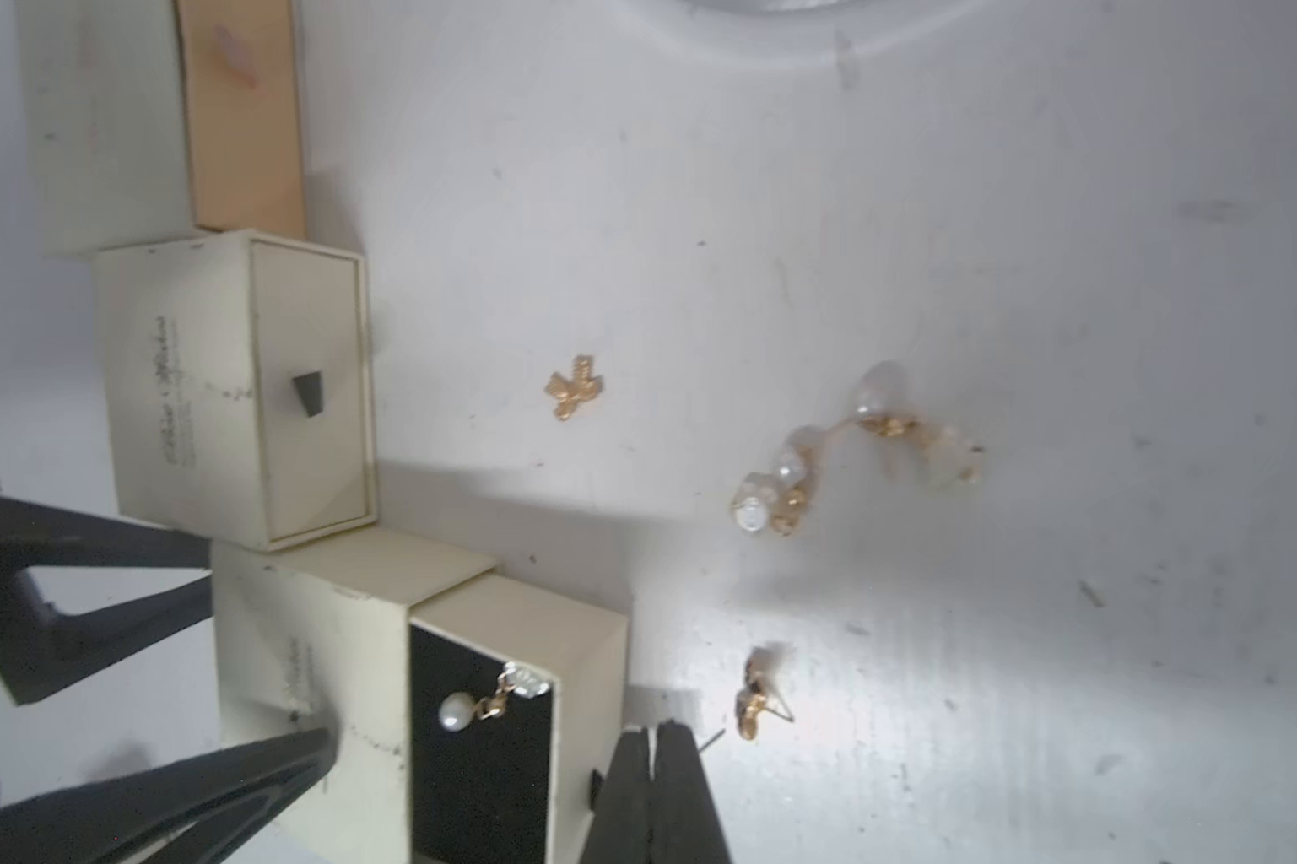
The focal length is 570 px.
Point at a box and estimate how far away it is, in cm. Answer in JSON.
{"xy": [236, 314], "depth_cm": 14.7}
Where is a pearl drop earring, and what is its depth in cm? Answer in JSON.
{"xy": [462, 708], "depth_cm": 15.1}
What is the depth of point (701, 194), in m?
0.126
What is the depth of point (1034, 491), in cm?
10.4
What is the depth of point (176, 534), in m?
0.169
